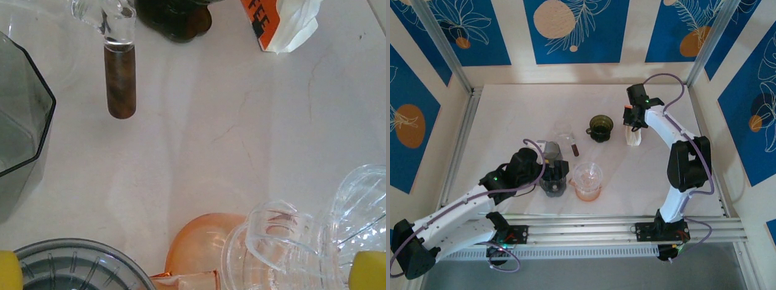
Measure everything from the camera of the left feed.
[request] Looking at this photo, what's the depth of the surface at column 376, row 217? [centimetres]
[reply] 18.7 cm
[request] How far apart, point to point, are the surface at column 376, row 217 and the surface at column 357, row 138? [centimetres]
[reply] 31.0 cm
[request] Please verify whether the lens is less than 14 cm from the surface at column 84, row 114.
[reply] no
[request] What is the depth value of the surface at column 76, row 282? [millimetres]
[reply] 179 mm
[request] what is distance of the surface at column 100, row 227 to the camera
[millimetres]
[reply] 248 mm
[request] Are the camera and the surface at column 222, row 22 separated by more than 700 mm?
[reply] no
